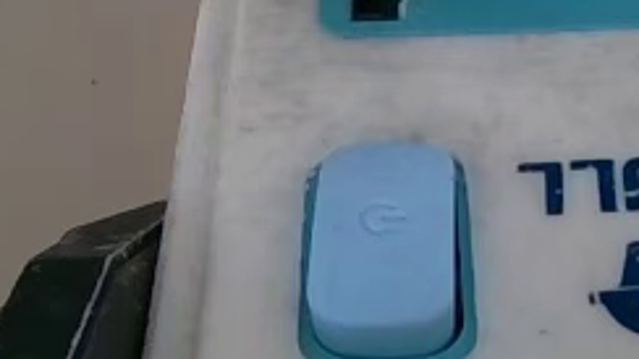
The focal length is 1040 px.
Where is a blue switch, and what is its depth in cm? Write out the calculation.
Position in the image: (383, 268)
Edge pixels: (307, 252), (456, 252)
Apparent size = 456 - 307 = 149 px
True size: about 1.1 cm
Depth = focal length * true size / apparent size = 1040 * 1.1 / 149 = 7.7 cm
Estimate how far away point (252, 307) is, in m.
0.077
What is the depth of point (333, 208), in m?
0.079
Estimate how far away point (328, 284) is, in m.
0.075
